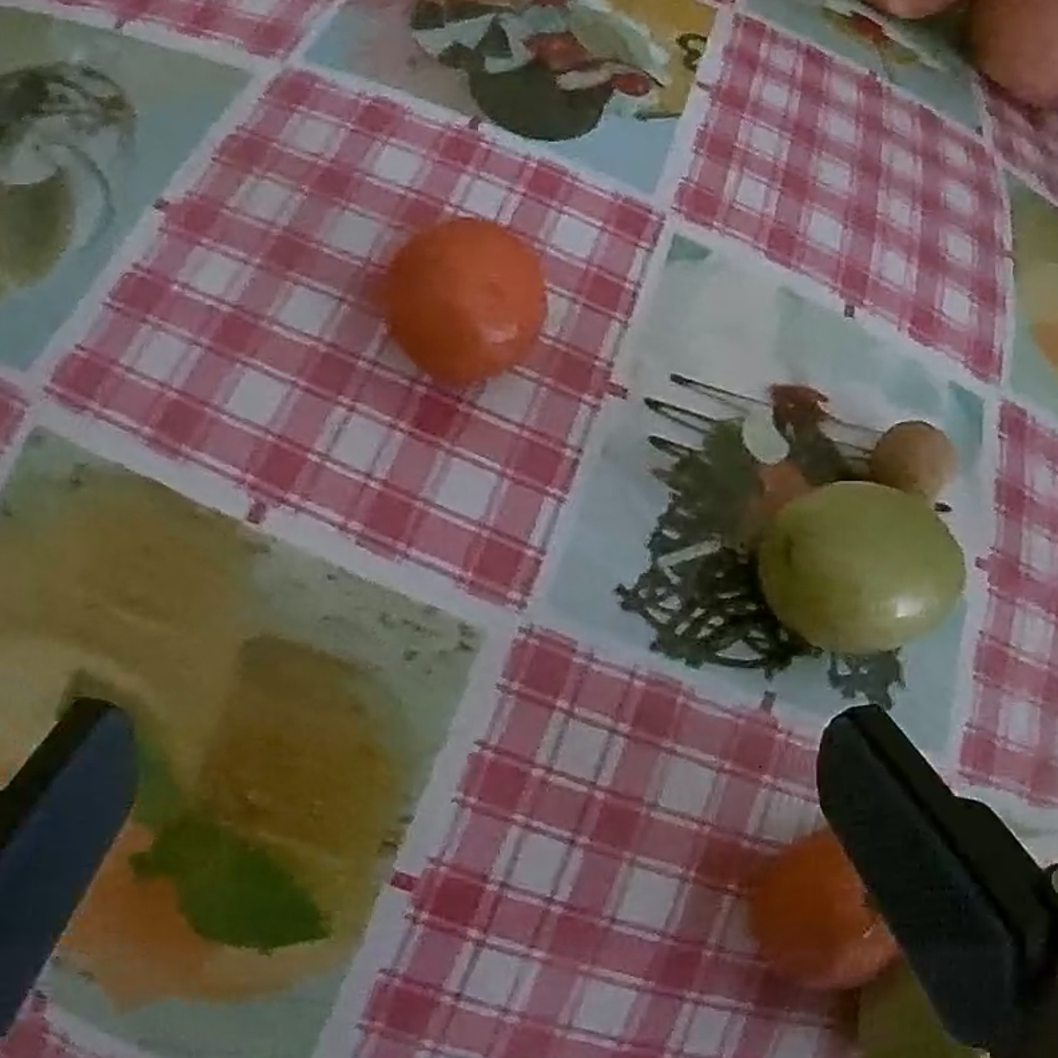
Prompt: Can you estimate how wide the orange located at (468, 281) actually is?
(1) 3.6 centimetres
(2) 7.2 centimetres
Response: (1)

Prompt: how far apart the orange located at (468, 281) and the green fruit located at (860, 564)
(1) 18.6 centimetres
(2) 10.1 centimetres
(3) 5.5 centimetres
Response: (2)

